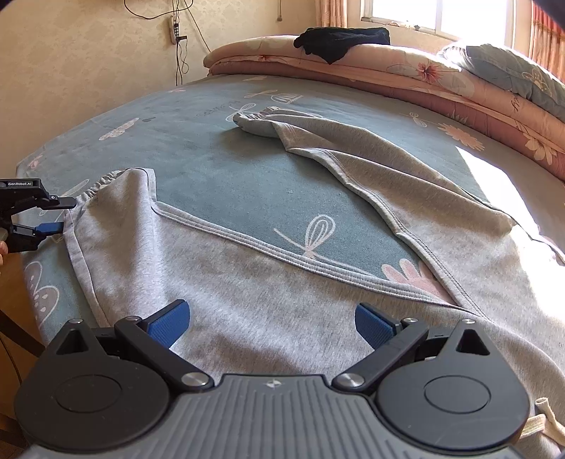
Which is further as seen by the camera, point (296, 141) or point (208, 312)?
point (296, 141)

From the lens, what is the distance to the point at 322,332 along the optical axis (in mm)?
203

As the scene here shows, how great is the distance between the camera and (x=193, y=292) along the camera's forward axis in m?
0.233

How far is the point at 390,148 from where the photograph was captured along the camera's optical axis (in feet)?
1.212

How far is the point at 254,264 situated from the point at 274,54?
104.2cm

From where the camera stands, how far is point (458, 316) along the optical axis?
0.578 feet

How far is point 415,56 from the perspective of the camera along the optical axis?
63.4cm

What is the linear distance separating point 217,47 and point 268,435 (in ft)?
7.266

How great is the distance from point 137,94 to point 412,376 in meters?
1.828

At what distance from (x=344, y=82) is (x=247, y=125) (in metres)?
0.600

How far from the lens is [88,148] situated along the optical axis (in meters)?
0.532

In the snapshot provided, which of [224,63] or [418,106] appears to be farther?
[224,63]

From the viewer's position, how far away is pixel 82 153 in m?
0.509

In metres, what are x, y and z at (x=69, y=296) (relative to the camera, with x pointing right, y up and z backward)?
(-0.235, -0.061, -0.228)

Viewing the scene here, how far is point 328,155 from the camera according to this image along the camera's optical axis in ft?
1.215

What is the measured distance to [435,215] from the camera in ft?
1.015

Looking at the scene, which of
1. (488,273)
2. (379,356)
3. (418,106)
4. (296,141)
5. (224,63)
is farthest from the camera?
(224,63)

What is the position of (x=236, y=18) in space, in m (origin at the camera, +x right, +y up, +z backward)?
(-0.308, 1.812, -1.522)

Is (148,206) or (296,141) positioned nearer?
(148,206)

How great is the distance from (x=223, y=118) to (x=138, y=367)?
1.983 ft

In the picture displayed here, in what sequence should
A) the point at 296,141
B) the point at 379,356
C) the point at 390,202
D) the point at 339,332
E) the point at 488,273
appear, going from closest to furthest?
the point at 379,356 → the point at 339,332 → the point at 488,273 → the point at 390,202 → the point at 296,141

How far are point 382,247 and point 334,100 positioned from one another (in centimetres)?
58.5

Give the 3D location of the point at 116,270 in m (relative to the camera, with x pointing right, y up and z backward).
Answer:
(-0.171, -0.030, -0.247)
